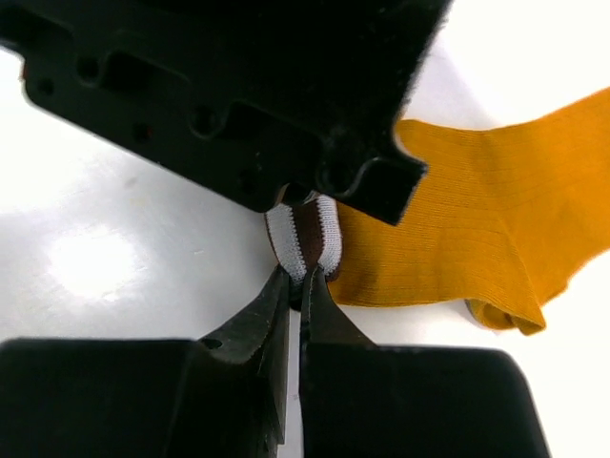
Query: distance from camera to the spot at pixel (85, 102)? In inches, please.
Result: Approximately 2.4 inches.
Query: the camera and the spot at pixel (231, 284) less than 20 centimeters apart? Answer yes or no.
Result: Yes.
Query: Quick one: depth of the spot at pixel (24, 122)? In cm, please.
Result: Approximately 13.2 centimeters.
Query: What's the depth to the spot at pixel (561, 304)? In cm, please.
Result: Approximately 18.7 centimeters.
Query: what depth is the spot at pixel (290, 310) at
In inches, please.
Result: Approximately 3.8 inches.
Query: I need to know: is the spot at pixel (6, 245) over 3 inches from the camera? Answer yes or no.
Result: Yes.
